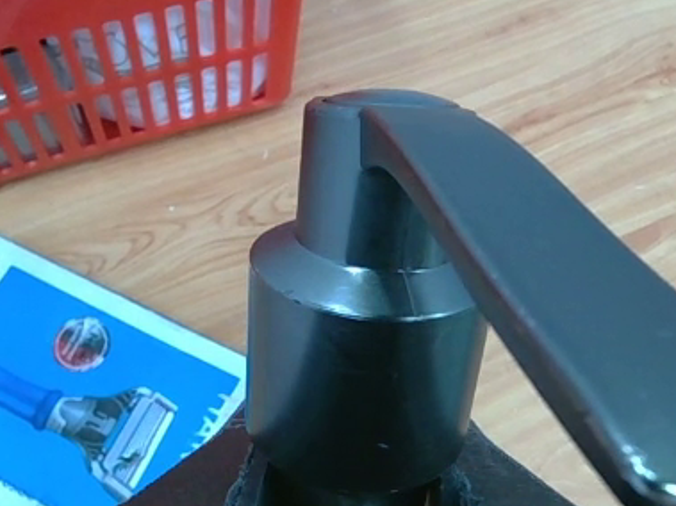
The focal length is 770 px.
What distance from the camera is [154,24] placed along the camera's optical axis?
37.5 cm

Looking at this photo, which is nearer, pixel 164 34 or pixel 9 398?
pixel 9 398

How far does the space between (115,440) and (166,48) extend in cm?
19.2

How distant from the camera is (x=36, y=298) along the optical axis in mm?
380

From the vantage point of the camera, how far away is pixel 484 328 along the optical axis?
9.6cm

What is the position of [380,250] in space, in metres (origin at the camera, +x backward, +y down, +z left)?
(-0.091, 0.000, -0.005)

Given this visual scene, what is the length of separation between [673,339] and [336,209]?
0.045 metres

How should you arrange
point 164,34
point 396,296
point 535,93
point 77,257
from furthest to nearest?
1. point 535,93
2. point 77,257
3. point 164,34
4. point 396,296

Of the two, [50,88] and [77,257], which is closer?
[50,88]

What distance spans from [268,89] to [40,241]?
15.4 cm

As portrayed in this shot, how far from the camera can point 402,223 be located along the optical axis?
8.9 cm

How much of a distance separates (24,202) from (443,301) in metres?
0.403

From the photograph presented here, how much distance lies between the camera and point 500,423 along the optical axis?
382 mm

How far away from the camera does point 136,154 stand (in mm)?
461

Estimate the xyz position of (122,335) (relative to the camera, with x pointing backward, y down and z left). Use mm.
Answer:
(-372, 40, 103)

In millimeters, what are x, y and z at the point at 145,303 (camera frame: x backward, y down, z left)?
(-413, 28, 102)

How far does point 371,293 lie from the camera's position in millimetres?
90

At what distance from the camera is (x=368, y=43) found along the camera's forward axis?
0.508 m

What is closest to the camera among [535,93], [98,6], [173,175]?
[98,6]

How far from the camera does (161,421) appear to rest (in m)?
0.351
